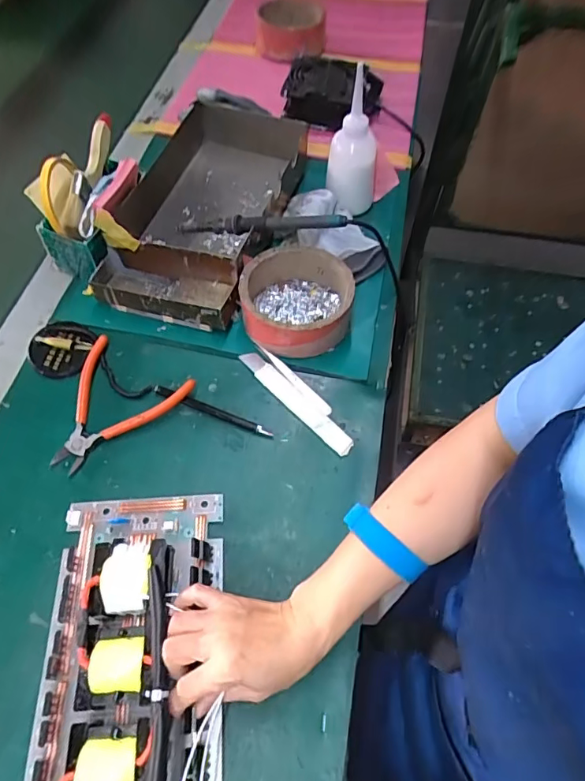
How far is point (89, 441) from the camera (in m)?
0.498
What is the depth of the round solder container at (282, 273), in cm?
54.7
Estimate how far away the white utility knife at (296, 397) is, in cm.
51.8
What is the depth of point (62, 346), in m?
0.528
